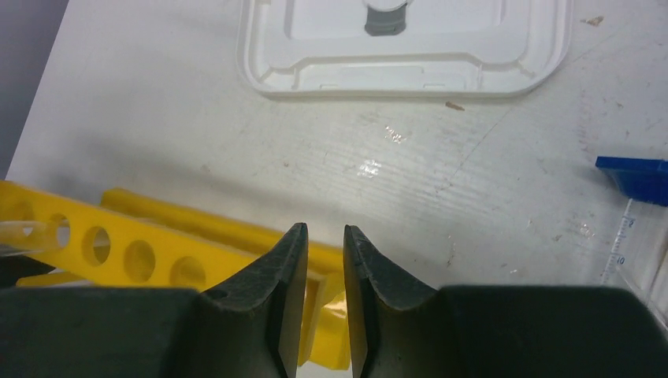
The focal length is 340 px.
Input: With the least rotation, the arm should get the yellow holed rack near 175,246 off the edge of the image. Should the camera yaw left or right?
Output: right
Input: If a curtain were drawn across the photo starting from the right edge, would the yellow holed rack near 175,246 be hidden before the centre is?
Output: no
